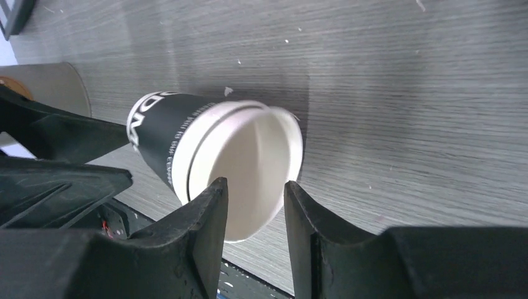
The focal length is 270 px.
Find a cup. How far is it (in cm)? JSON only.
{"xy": [202, 139], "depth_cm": 14.7}
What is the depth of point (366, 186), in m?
0.178
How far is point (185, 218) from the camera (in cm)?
8.9
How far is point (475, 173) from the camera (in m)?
0.139
